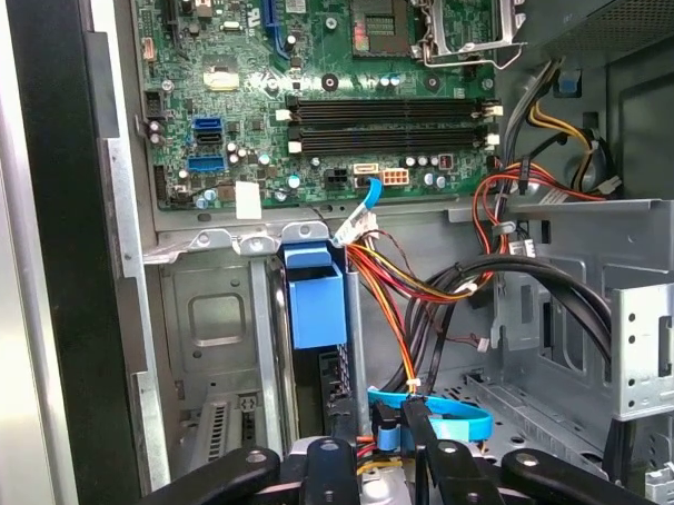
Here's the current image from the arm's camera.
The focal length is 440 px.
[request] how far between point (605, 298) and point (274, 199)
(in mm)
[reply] approximately 211 millimeters
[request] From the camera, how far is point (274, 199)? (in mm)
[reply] approximately 303 millimeters
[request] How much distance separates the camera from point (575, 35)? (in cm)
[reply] approximately 27.6 centimeters
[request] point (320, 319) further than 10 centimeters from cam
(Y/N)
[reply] Y
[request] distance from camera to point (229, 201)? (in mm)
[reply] approximately 297 millimeters
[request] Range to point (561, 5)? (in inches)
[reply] approximately 10.5 inches
